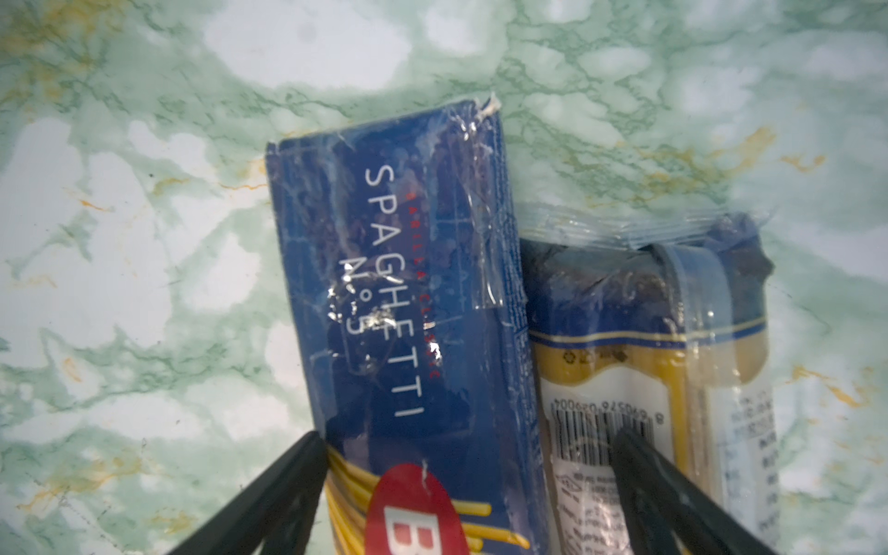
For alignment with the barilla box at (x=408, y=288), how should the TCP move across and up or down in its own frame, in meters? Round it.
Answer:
Move 0.02 m to the left and 0.04 m up.
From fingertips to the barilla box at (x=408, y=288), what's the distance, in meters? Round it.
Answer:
Distance is 0.05 m.
